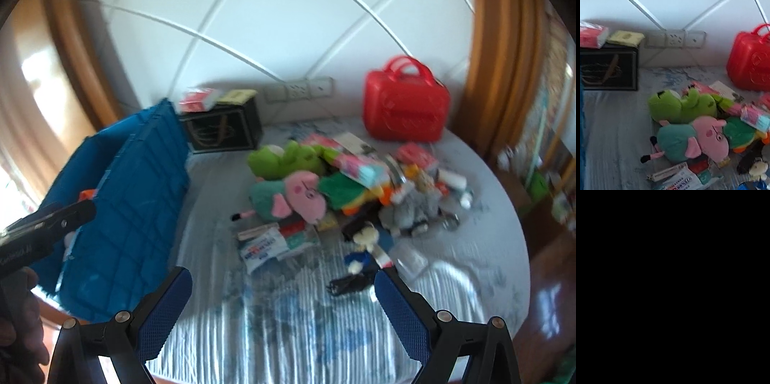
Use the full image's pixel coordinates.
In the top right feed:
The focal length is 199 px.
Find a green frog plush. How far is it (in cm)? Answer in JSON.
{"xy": [678, 103], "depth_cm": 56.5}
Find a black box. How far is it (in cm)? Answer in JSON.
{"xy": [607, 68], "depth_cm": 65.6}
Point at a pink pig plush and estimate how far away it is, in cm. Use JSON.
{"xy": [694, 139], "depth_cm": 51.3}
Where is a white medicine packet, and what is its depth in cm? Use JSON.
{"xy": [678, 187], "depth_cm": 49.0}
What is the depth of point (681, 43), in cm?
80.2
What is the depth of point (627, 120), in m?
0.666
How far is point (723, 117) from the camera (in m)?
0.578
